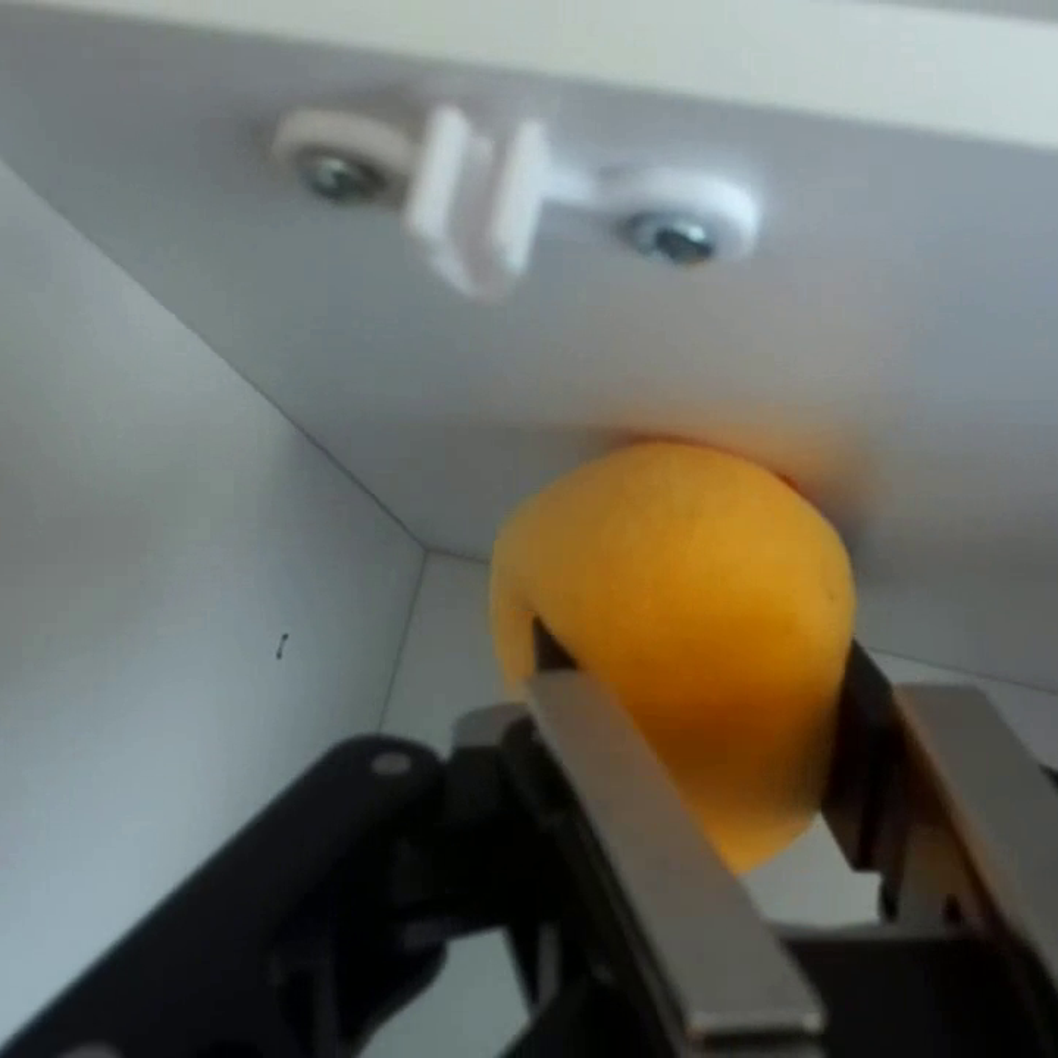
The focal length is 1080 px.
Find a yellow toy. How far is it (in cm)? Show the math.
Position in the image: (672, 560)
Endpoints: (538, 493), (832, 735)
Size in the image = √((832 - 538)² + (735 - 493)²) = 381 px
Actual size ≈ 5.1 cm
Distance from the camera = focal length · actual size / size in the image = 1080 · 5.1 / 381 = 14.5 cm
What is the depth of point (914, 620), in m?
0.26
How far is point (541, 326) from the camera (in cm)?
12.6
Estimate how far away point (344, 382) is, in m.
0.17
